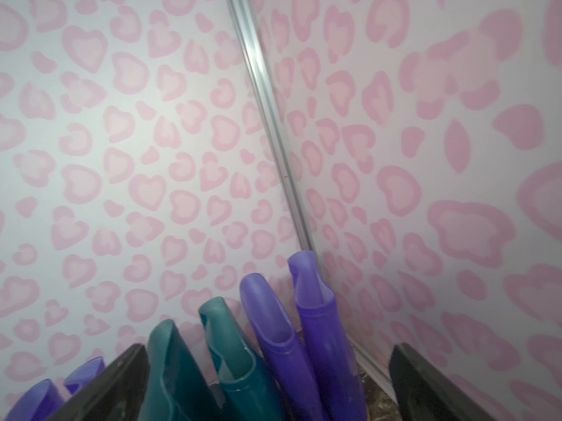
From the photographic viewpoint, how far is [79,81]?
44.8cm

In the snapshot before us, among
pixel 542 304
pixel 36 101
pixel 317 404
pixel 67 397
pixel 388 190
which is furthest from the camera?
pixel 67 397

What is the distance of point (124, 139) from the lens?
48.7 centimetres

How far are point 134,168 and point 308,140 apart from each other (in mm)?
363

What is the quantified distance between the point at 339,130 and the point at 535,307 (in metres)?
0.315

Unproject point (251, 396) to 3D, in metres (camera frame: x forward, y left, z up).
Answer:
(0.258, 0.032, -0.184)

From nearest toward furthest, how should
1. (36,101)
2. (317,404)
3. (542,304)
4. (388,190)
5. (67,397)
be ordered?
(542,304), (317,404), (388,190), (36,101), (67,397)

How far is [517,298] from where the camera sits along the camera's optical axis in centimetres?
27.9

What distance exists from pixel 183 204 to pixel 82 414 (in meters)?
0.518

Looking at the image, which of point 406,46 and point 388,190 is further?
point 388,190

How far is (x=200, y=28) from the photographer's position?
517 millimetres

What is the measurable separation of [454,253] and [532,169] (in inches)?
4.95

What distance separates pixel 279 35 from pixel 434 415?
21.52 inches

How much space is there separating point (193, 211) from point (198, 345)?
310 millimetres

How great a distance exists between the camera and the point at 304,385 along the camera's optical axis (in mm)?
306

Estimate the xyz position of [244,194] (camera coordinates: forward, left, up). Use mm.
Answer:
(596, 90, 35)

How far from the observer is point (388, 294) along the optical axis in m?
0.469

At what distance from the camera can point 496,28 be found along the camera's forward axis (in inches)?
8.65

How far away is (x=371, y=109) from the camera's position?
0.356 metres

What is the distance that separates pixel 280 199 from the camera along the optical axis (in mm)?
635

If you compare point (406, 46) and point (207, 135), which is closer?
point (406, 46)

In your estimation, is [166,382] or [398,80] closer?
[166,382]

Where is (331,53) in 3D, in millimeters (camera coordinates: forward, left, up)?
(383, -75, 219)
